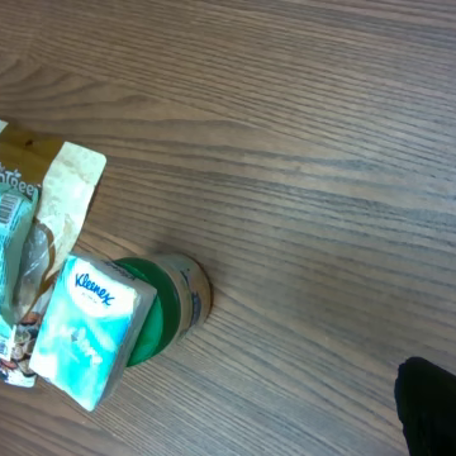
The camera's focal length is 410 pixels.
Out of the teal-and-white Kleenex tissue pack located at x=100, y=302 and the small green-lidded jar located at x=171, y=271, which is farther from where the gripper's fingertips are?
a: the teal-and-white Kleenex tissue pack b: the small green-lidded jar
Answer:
b
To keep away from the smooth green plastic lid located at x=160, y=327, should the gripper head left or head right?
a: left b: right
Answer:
b
